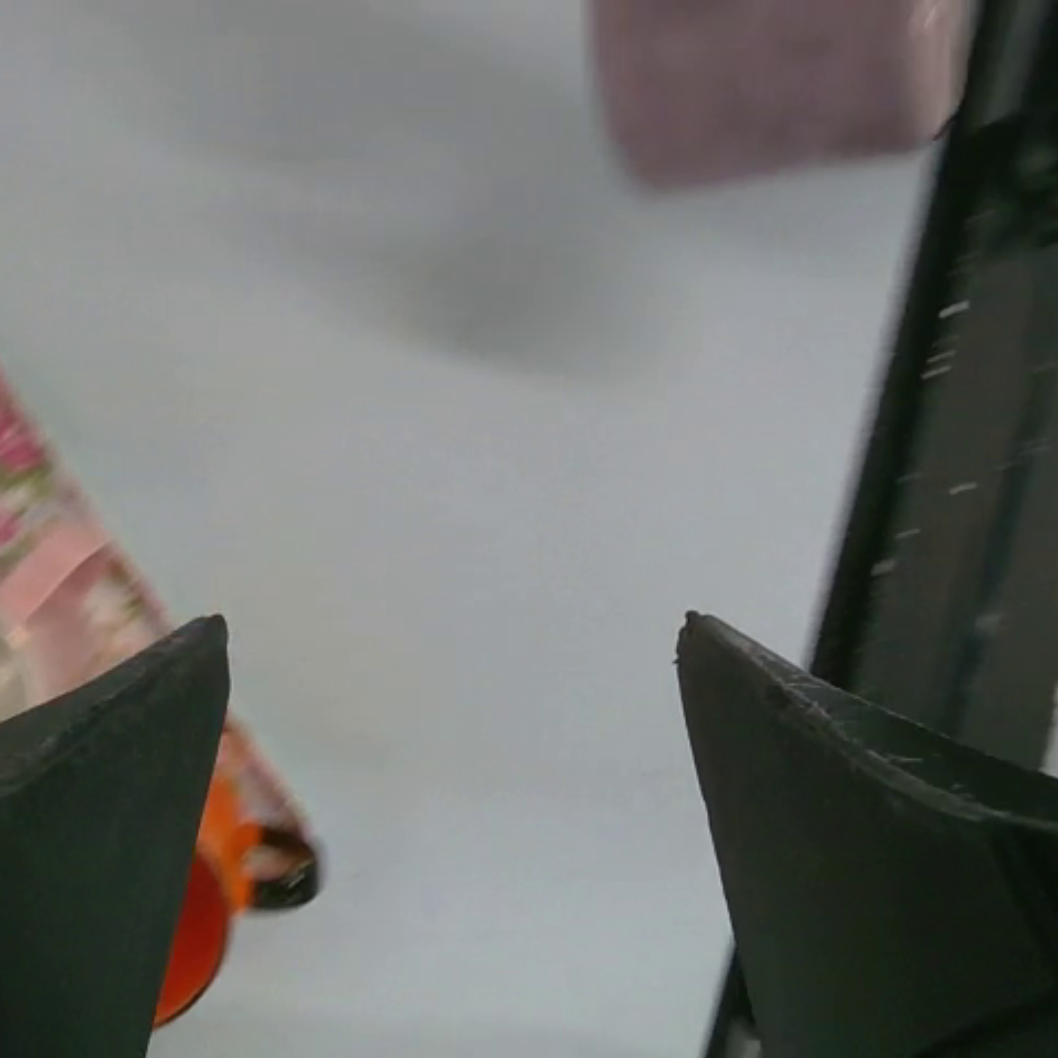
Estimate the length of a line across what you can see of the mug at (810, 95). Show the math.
Actual span ≈ 9.6 cm
Edge pixels: (598, 95), (959, 95)
Apparent span = 959 - 598 = 361 px
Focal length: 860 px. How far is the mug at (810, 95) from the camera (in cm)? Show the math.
Depth = focal length · actual span / apparent span = 860 · 9.6 / 361 = 22.9 cm
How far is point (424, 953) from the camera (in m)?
0.420
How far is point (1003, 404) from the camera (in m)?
0.437
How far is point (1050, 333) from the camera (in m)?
0.438
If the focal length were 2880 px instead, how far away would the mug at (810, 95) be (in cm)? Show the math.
Depth = focal length · actual span / apparent span = 2880 · 9.6 / 361 = 76.6 cm
